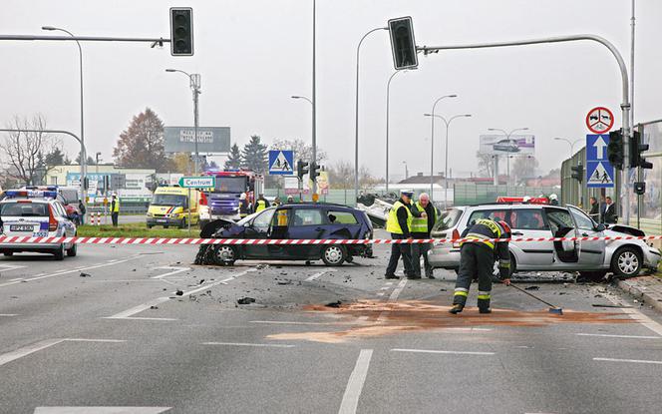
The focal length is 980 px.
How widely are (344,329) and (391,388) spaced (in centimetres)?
375

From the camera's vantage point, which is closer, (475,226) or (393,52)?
(475,226)

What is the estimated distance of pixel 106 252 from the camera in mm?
30016

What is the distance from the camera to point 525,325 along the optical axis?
11914 mm

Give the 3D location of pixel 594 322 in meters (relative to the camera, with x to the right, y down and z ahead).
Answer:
(3.31, 1.45, 12.35)

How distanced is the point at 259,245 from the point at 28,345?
13592mm

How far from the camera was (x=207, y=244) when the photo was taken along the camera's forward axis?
23391 millimetres

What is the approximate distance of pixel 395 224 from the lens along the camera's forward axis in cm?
2008

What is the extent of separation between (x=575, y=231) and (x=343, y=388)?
40.4 ft

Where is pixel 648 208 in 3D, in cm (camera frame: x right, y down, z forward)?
(845, 5, 2616)

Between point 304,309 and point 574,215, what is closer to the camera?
point 304,309

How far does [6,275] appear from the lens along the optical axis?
65.2 feet

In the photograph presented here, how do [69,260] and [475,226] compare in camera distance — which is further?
[69,260]

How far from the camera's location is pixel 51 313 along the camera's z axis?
12.7 m

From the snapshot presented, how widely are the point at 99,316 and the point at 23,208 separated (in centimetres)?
1378

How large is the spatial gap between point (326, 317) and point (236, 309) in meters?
1.55

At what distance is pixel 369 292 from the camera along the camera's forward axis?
16.5 m

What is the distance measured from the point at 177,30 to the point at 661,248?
512 inches

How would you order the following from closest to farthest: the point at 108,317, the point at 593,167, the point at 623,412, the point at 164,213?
the point at 623,412 → the point at 108,317 → the point at 593,167 → the point at 164,213

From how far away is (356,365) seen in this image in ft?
28.2

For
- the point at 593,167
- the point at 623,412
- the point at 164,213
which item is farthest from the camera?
the point at 164,213

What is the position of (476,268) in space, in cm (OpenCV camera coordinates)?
(197, 84, 1338)

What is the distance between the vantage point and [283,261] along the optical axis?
2564 cm
